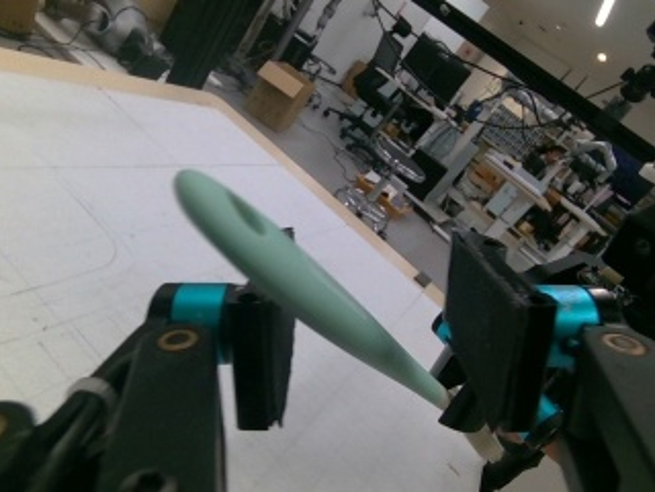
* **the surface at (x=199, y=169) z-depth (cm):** 45.1
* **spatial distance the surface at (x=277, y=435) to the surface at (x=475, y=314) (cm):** 19.1
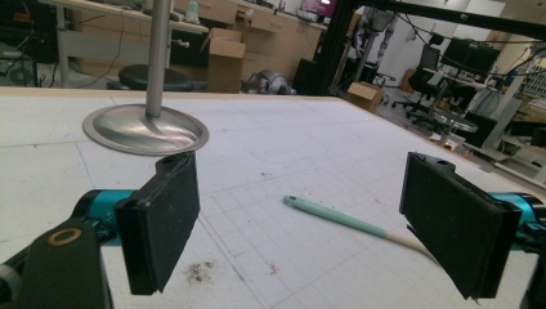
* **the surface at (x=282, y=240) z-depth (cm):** 24.6
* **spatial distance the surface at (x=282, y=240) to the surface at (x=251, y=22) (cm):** 266.2
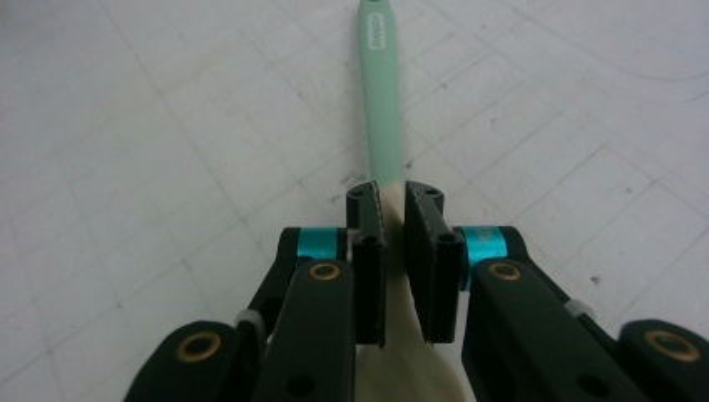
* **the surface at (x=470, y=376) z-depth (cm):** 7.1
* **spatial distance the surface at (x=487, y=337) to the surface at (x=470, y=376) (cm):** 1.3
